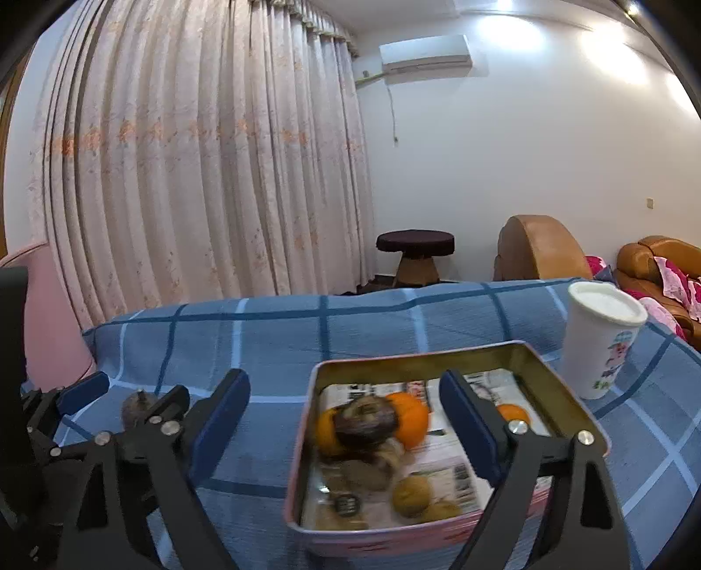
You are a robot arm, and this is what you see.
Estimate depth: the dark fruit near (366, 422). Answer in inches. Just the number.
5.7
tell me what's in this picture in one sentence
a robot gripper's black and blue fingers reach over a table with a blue checked cloth, where a newspaper-lined tray of fruit sits next to a white cup, with curtains and brown leather seats behind.
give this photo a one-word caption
gripper
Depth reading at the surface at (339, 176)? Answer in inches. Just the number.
78.1
